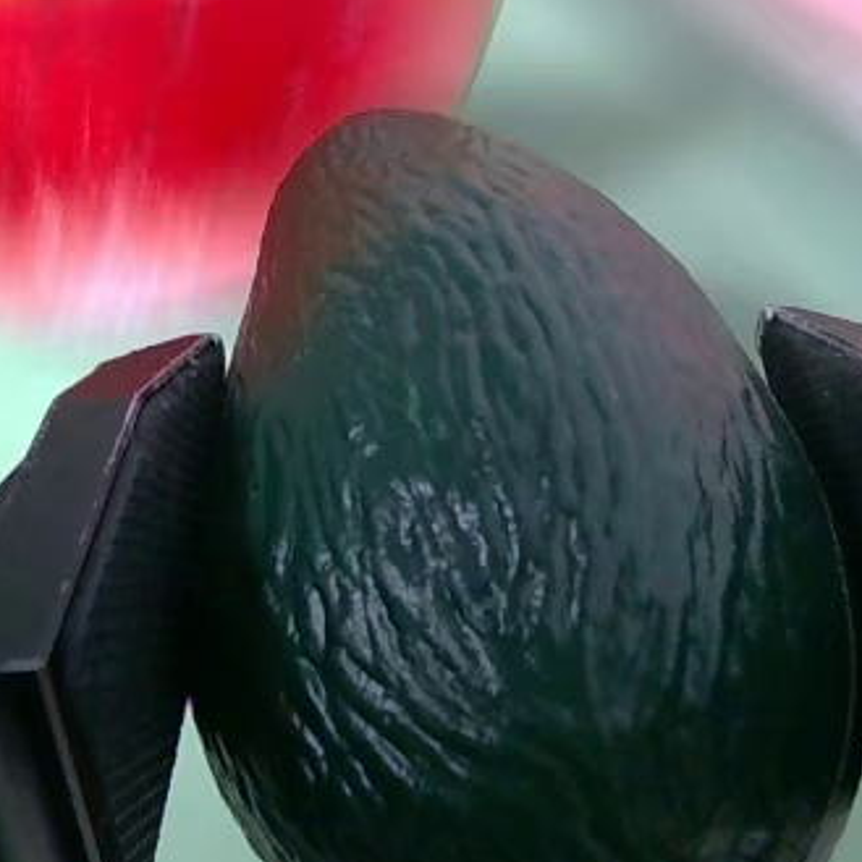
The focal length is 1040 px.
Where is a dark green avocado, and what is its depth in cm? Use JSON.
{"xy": [522, 653], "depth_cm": 6.0}
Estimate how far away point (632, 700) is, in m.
0.060
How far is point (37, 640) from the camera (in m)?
0.057
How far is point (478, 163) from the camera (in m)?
0.091
